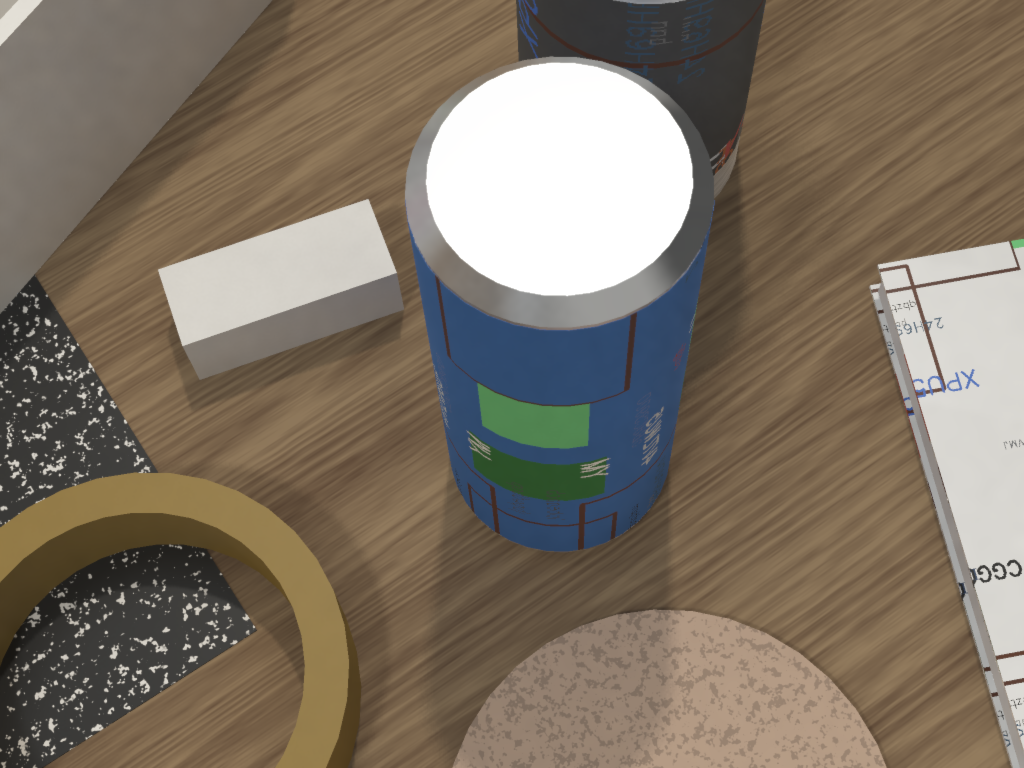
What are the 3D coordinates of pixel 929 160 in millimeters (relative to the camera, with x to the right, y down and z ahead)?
(109, -58, 434)

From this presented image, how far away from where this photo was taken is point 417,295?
0.423 m

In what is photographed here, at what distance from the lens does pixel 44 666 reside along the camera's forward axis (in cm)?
38.8

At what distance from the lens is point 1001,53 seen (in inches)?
17.57

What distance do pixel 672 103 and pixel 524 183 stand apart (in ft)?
0.102

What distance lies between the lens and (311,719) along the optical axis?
1.173 feet

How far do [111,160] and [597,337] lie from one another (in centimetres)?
19.7

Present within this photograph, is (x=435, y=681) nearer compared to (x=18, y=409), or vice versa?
(x=435, y=681)

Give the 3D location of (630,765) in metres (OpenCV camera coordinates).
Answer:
(0.026, 0.085, 0.372)

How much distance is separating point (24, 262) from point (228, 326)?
0.062 metres

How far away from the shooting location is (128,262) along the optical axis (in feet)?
1.408

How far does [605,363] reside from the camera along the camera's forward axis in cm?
29.2

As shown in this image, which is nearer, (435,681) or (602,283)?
(602,283)

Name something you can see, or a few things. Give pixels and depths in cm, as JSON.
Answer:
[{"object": "block", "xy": [282, 289], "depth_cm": 40.2}]

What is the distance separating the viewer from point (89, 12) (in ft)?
1.273

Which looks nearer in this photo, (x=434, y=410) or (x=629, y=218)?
(x=629, y=218)

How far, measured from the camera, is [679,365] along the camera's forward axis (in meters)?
0.324

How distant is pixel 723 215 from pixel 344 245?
99 millimetres
